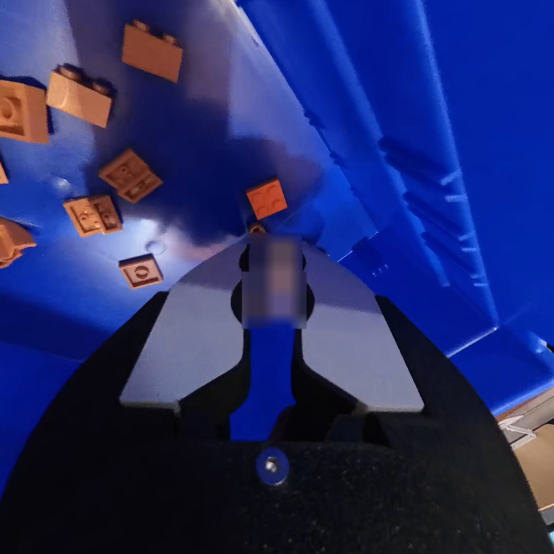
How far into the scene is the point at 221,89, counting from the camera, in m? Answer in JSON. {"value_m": 0.102}
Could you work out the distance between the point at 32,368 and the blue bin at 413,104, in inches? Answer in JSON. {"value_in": 8.0}
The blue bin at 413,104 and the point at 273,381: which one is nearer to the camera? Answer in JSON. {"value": "blue bin at 413,104"}
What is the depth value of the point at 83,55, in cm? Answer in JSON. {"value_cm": 8.6}
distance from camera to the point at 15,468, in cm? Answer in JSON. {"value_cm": 5.3}
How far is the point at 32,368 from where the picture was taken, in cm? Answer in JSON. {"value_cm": 15.5}
